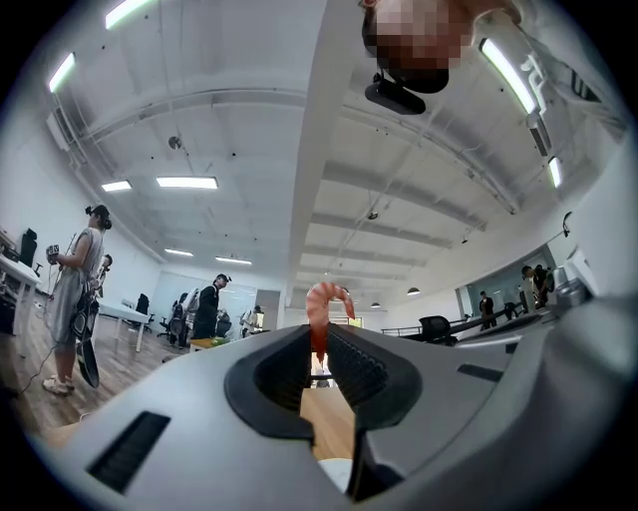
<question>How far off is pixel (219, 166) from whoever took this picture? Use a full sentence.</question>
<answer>The range from the camera to pixel (219, 166) is 2.47 meters.</answer>
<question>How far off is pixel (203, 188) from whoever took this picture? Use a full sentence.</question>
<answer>The range from the camera to pixel (203, 188) is 2.91 meters.</answer>
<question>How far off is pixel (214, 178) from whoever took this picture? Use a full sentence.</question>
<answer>The range from the camera to pixel (214, 178) is 1.82 meters.</answer>
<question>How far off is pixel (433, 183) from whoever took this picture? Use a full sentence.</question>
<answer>The range from the camera to pixel (433, 183) is 2.62 meters.</answer>
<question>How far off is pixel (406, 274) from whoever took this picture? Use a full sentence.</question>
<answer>The range from the camera to pixel (406, 274) is 6.89 meters.</answer>
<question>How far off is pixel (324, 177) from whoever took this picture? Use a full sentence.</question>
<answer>The range from the camera to pixel (324, 177) is 2.61 meters.</answer>
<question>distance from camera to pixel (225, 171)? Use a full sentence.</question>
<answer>In this image, the depth of pixel (225, 171) is roughly 2.59 meters.</answer>
